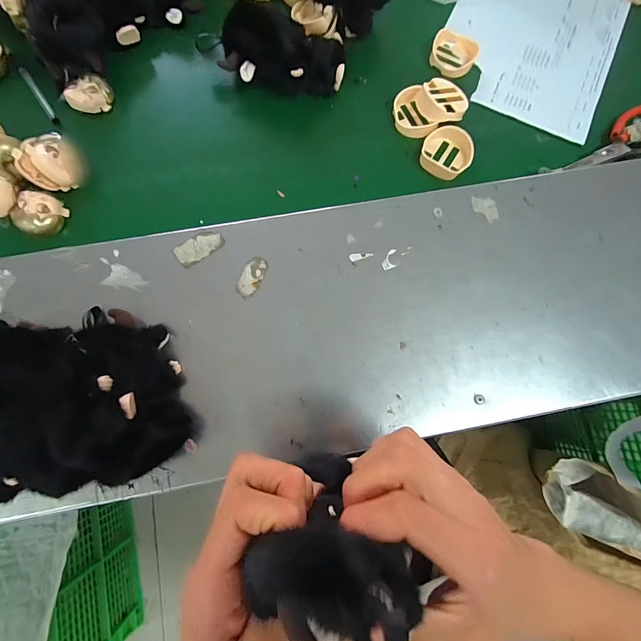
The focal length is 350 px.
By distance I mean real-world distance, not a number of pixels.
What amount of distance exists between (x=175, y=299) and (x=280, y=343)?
0.110 m

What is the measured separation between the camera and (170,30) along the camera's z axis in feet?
1.433

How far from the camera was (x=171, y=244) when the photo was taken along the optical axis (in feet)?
1.153

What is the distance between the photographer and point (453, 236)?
1.192 ft

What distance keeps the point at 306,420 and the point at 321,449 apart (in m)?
0.028

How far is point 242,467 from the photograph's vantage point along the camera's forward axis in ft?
0.642

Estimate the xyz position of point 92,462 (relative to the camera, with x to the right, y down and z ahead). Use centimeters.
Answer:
(-16.3, 10.2, 25.3)

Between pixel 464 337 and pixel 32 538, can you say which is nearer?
pixel 464 337

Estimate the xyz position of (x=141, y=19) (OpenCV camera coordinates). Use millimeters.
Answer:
(-212, -356, 419)

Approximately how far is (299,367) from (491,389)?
18.0 centimetres

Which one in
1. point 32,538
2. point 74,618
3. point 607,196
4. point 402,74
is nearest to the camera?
point 607,196

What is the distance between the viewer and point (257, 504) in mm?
168

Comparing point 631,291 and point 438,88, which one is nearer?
point 631,291

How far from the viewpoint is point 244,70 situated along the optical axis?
0.391 meters

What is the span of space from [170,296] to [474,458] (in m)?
0.776

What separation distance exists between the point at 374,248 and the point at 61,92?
390mm

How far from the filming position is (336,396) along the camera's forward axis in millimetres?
327

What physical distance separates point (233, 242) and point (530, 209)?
12.20 inches

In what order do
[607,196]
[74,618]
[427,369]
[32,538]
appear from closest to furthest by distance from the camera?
[427,369], [607,196], [32,538], [74,618]

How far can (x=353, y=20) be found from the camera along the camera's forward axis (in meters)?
0.410

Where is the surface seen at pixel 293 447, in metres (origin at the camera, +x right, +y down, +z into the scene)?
(-0.024, 0.112, 0.313)

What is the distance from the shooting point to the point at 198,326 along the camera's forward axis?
33.6cm

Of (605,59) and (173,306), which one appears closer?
(173,306)
